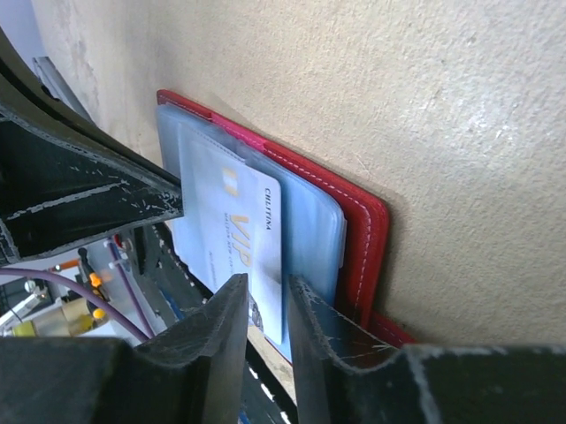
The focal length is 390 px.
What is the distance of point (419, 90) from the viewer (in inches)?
3.52

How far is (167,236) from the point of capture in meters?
0.296

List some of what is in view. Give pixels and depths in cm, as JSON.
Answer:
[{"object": "VIP card", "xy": [238, 230], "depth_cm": 15.9}]

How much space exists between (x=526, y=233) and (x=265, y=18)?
98 millimetres

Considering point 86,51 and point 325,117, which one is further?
point 86,51

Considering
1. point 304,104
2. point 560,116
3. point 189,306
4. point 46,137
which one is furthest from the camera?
point 189,306

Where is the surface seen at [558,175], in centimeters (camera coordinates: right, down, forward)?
(5.1, -0.7, 7.2)

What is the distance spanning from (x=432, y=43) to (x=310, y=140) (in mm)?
49

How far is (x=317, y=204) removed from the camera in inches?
4.58

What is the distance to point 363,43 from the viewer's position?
9.8cm

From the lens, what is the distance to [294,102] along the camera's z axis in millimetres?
126

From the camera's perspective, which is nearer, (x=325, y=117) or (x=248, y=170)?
(x=325, y=117)

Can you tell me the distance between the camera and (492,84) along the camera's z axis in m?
0.076

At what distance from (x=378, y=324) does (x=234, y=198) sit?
0.071 meters

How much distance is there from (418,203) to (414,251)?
14 millimetres

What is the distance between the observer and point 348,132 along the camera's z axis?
0.364 ft

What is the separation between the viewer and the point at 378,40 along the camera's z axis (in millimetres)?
94

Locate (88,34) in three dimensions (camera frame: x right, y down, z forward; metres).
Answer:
(-0.154, -0.142, 0.300)
